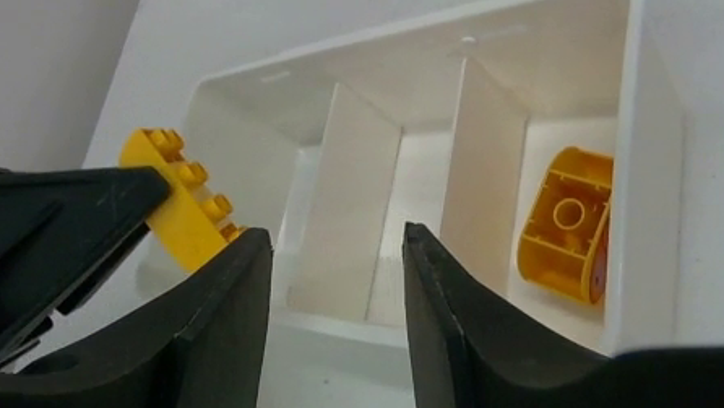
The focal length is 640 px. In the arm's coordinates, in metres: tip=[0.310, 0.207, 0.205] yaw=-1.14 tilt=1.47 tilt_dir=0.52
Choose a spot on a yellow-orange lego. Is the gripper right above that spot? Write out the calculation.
Yellow-orange lego: pixel (562, 246)
Where the gripper would land: (639, 375)
Error right in the picture ~ -0.003 m
Error up in the picture ~ 0.043 m
Picture right, in the arm's axes = (cos(yaw), sin(yaw)) = (cos(-1.14), sin(-1.14)) = (0.418, -0.909)
Picture up, in the arm's axes = (-sin(yaw), cos(yaw)) = (0.909, 0.418)
Move = error right * picture right + error up * picture up = -0.003 * (0.418, -0.909) + 0.043 * (0.909, 0.418) = (0.038, 0.021) m
Goal = tip + move = (0.310, 0.207) + (0.038, 0.021) = (0.348, 0.228) m
Length of the move = sqrt(0.038**2 + 0.021**2) = 0.043 m
Lined up (within 0.02 m)? 0.043 >= 0.02, so no
